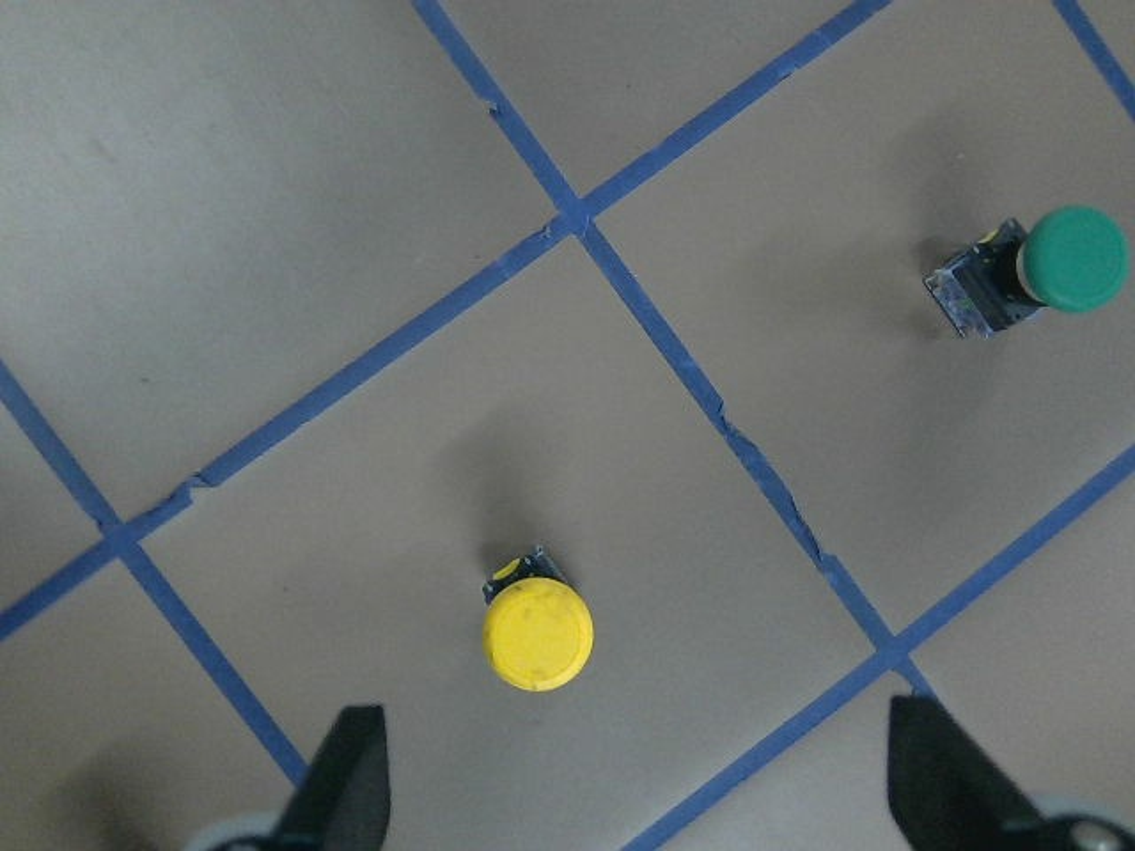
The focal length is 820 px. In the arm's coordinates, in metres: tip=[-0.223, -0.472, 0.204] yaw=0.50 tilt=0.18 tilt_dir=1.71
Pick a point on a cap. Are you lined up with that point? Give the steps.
Cap: pixel (538, 621)
Where the gripper would land: (584, 614)
Offset right in the image ≈ -0.017 m
Offset up in the image ≈ -0.001 m
Image right, in the arm's axes = (cos(yaw), sin(yaw)) = (cos(0.50), sin(0.50)) = (0.878, 0.479)
Image up, in the arm's axes = (-sin(yaw), cos(yaw)) = (-0.479, 0.878)
Move = offset right × image right + offset up × image up = -0.017 × (0.878, 0.479) + (-0.001) × (-0.479, 0.878) = (-0.014, -0.009) m
Target = tip + move = (-0.223, -0.472) + (-0.014, -0.009) = (-0.237, -0.481) m
Distance to move = √((-0.014)² + (-0.009)²) = 0.017 m
Lined up (within 0.02 m)? 0.017 < 0.02, so yes
